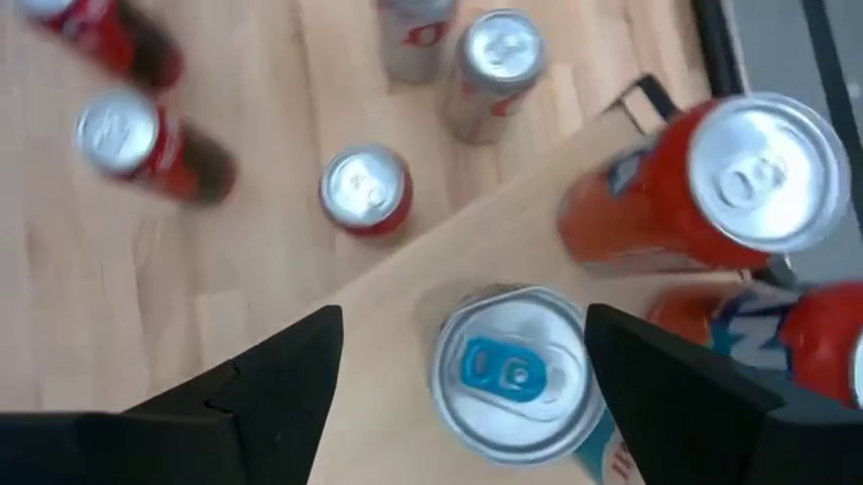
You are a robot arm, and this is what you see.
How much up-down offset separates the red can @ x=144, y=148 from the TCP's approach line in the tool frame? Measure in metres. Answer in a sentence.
The gripper's vertical error to the red can @ x=144, y=148, expressed in its own frame, is 0.015 meters up.

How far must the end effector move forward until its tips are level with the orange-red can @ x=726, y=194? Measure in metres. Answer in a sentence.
Along the gripper's pointing direction, the orange-red can @ x=726, y=194 lies ahead of the fingertips by 0.045 meters.

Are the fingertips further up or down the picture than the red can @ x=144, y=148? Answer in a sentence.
The fingertips are further down in the picture.

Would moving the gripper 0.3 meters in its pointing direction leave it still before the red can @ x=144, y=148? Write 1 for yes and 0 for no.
0

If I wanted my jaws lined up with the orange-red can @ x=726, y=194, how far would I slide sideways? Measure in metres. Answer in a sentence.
The arm's lateral step to align the jaws with the orange-red can @ x=726, y=194 is 0.088 meters to the right.

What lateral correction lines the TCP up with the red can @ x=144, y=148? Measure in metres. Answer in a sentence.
The side-to-side move that centers the gripper on the red can @ x=144, y=148 is 0.197 meters to the left.

